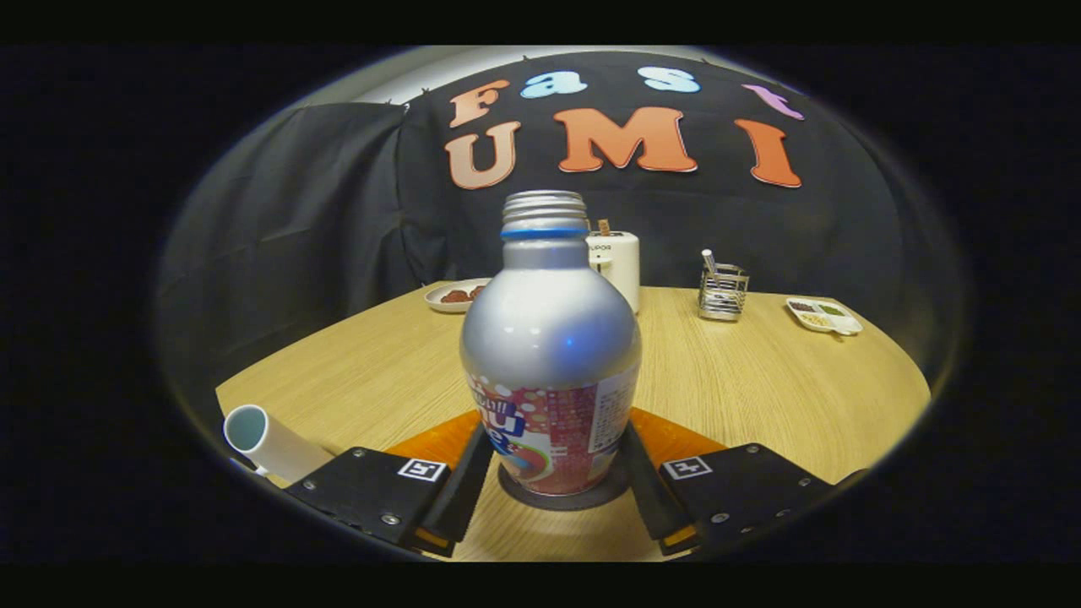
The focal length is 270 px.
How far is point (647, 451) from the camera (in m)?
0.09
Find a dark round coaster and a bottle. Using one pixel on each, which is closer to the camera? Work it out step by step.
Dark round coaster: pixel (542, 503), depth ~ 13.4 cm
Bottle: pixel (550, 330), depth ~ 8.0 cm
Compare the depths: 8.0 < 13.4
Answer: bottle
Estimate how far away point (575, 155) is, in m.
0.69
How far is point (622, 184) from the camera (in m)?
0.68
